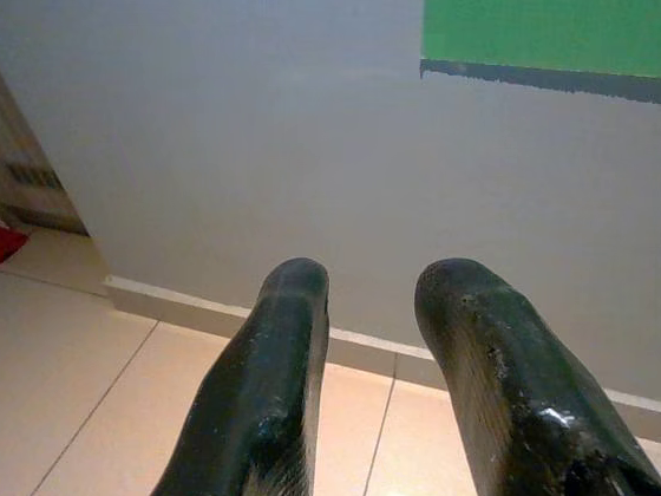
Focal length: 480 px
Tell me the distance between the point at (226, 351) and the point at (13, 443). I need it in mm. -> The distance is about 1006 millimeters.
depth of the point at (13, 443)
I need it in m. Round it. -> The camera is 0.85 meters from the point at (13, 443).
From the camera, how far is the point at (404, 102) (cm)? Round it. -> Maybe 51 centimeters.
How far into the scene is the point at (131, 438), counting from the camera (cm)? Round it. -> That's 85 centimeters.
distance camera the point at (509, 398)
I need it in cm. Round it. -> Depth: 6 centimeters.
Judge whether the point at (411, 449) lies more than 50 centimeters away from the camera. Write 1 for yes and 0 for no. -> 1
